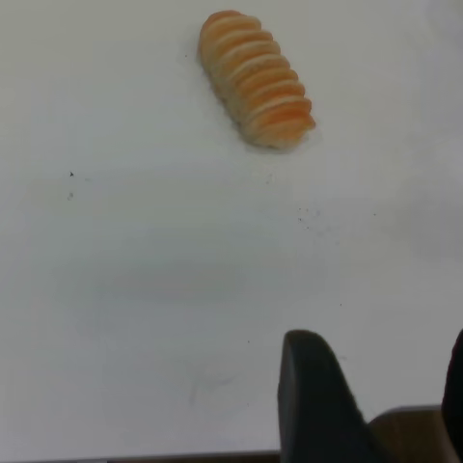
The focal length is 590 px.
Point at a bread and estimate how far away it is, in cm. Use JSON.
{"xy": [256, 84], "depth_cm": 48.9}
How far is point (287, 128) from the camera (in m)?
0.48
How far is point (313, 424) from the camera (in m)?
0.09
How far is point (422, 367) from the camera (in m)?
0.43
